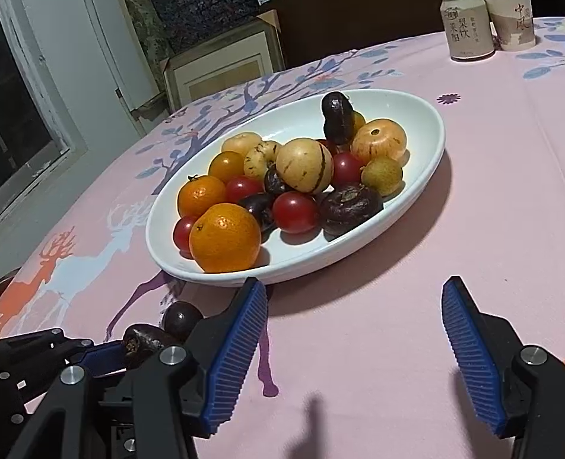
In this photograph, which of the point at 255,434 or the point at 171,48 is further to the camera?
the point at 171,48

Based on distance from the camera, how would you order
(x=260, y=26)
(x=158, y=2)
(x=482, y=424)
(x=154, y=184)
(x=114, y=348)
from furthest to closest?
(x=158, y=2) > (x=260, y=26) > (x=154, y=184) > (x=114, y=348) > (x=482, y=424)

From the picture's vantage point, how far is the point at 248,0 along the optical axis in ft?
4.50

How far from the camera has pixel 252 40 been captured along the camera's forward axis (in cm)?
134.4

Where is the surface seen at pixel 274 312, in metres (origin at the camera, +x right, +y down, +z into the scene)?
(-0.006, 0.050, 0.219)

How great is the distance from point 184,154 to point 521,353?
1.676 ft

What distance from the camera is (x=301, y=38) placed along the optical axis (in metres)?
1.30

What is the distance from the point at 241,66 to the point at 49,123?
2.915ft

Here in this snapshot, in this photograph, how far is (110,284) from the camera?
1.072 feet

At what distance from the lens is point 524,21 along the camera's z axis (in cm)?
34.0

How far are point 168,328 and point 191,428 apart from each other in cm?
14.8

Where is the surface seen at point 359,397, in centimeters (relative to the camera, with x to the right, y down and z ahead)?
(3.3, 7.9, 15.5)

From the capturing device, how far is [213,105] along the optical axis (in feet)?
2.22

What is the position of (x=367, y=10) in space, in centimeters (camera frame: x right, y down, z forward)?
(28.4, -79.7, 113.9)

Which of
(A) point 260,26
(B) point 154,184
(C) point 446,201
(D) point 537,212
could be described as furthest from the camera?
(A) point 260,26

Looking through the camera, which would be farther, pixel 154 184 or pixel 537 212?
pixel 154 184

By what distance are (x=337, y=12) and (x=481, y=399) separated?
1409mm

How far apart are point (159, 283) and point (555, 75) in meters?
0.45

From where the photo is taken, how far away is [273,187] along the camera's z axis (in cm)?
27.2

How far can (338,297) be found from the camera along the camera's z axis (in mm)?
207

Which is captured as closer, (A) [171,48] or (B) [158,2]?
(B) [158,2]

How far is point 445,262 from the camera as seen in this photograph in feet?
0.63

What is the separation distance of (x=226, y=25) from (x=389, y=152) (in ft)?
5.12
